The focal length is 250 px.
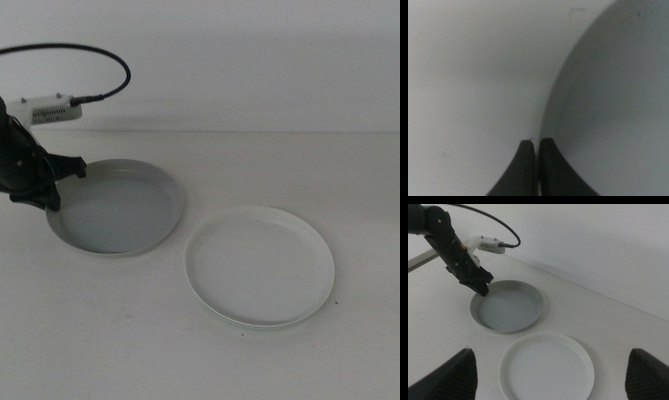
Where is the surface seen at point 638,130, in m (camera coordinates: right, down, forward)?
(0.060, 0.019, 0.151)

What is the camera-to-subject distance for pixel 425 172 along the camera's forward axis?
131mm

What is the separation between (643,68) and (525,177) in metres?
0.103

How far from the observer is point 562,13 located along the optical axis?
0.460ft

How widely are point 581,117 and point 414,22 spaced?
0.337ft

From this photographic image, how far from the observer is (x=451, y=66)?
0.130 meters

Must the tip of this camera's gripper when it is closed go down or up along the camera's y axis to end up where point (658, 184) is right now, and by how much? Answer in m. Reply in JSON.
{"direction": "down", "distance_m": 0.023}

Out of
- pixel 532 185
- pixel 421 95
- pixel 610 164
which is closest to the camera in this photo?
pixel 532 185

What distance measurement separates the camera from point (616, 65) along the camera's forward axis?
0.144 meters

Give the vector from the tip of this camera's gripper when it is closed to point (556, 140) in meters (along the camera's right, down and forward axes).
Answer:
(0.011, -0.007, 0.020)

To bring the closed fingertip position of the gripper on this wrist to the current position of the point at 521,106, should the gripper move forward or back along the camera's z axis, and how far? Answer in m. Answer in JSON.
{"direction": "forward", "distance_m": 0.020}

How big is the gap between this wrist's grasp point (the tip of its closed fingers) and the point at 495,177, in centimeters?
3.3

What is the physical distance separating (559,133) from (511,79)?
0.132 ft

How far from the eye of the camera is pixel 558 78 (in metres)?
0.139

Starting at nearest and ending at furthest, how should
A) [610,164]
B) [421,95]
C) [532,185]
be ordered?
[532,185], [421,95], [610,164]

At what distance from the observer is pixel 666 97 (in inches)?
6.06

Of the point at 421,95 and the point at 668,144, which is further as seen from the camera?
the point at 668,144

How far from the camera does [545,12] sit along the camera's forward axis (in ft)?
0.455

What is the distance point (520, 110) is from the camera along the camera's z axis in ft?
0.457

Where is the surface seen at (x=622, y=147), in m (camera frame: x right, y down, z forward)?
(0.050, 0.030, 0.149)

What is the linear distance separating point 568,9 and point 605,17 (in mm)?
22

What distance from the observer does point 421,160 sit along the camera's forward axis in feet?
0.426

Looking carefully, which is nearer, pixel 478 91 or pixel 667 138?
pixel 478 91

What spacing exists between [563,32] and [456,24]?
0.058 m

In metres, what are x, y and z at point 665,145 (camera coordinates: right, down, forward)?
(0.078, 0.029, 0.156)

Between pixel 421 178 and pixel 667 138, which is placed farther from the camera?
pixel 667 138
